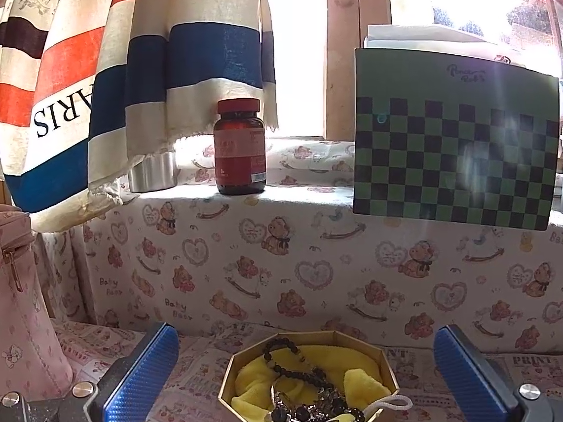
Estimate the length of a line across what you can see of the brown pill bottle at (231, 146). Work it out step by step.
Physical span ≈ 5.5 cm
Opposite edges: (213, 147), (265, 146)
Span in the image = √((265 − 213)² + (147 − 146)²) = 52 px
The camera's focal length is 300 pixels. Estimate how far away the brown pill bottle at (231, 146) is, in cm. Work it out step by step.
Depth = focal length × physical span / span in the image = 300 × 5.5 / 52 = 31.7 cm
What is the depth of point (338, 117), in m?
0.395
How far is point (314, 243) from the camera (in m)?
0.279
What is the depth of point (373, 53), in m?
0.192
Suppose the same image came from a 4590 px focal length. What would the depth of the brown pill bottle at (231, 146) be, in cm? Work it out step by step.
Depth = focal length × physical span / span in the image = 4590 × 5.5 / 52 = 485.5 cm
